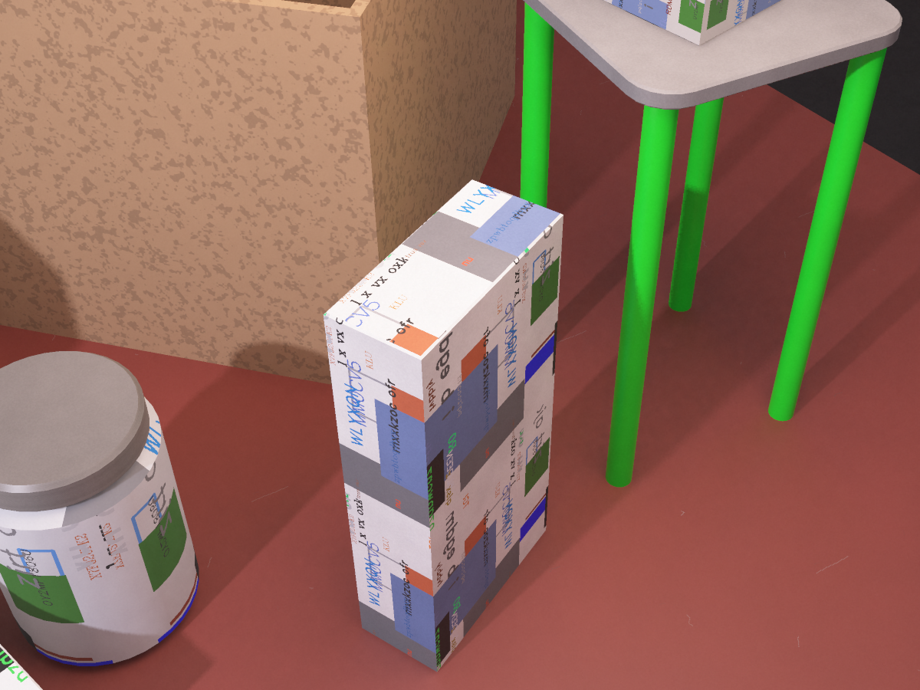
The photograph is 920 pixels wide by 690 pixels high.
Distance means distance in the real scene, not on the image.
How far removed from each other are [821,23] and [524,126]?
0.142 meters

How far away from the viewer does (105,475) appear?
45.9 cm

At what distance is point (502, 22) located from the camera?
0.772 metres

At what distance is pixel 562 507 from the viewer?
58.9cm

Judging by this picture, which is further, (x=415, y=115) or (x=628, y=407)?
(x=415, y=115)

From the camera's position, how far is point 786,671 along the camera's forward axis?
52.3 centimetres

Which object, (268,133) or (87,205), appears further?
(87,205)

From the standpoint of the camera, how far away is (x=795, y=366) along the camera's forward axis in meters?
0.600

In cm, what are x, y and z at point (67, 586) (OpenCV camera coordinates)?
(-15.5, 9.6, 48.3)

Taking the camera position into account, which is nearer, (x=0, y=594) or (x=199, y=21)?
(x=199, y=21)

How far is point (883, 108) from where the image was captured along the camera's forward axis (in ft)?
7.122

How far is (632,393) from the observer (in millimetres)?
552

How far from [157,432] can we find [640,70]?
9.31 inches

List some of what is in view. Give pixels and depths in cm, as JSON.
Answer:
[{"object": "jar", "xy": [89, 511], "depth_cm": 46.2}]

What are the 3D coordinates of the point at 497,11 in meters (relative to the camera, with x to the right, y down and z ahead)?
(0.023, -0.206, 0.753)

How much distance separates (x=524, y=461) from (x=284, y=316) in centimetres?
17.2

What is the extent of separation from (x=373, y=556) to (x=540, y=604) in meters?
0.095

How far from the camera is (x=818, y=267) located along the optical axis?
1.826 ft
